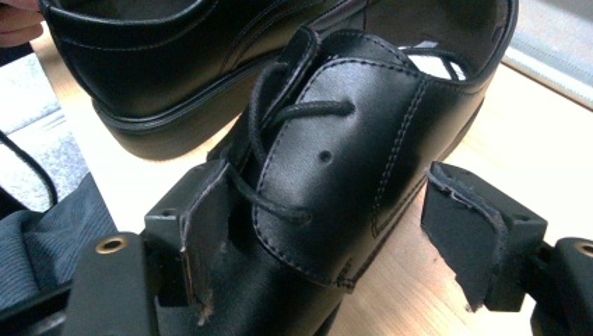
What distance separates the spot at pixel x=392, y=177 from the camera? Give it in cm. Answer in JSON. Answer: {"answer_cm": 11.3}
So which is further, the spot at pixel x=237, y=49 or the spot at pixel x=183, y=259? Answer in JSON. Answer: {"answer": "spot at pixel x=237, y=49"}
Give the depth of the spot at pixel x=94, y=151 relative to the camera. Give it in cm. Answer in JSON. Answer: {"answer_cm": 21.5}
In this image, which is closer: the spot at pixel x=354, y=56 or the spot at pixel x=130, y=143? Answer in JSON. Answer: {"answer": "spot at pixel x=354, y=56"}
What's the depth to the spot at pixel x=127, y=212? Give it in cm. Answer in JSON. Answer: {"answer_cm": 19.0}
